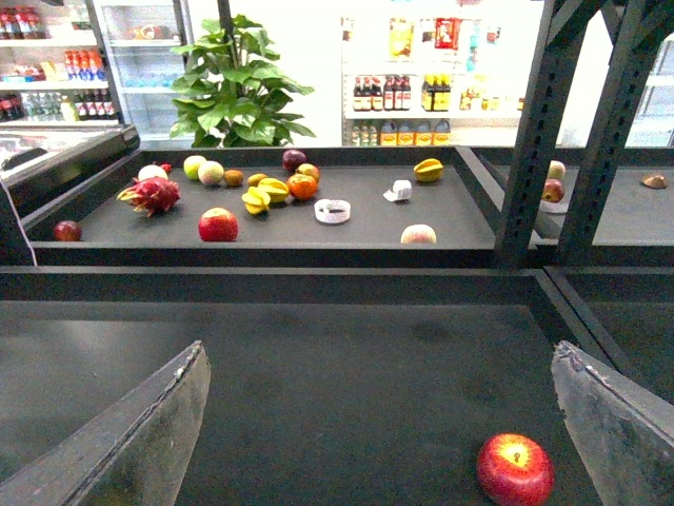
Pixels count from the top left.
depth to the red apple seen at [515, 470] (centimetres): 45.6
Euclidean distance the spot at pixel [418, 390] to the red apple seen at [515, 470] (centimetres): 19.5
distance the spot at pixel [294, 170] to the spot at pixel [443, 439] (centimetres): 108.5
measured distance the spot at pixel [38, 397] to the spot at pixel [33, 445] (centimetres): 9.1
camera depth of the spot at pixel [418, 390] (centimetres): 63.3
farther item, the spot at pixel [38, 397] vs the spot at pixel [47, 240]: spot at pixel [47, 240]
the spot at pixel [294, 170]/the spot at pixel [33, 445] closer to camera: spot at pixel [33, 445]
